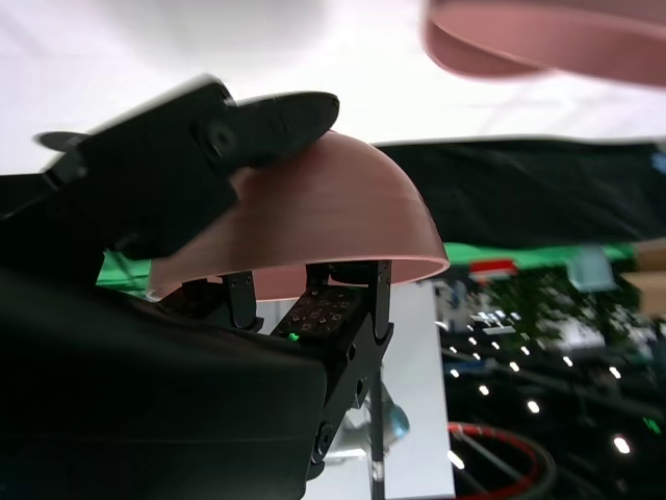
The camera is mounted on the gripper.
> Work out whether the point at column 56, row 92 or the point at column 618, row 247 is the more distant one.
point at column 618, row 247
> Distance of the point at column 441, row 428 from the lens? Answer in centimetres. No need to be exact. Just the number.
246
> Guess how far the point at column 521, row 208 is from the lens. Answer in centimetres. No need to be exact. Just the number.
84
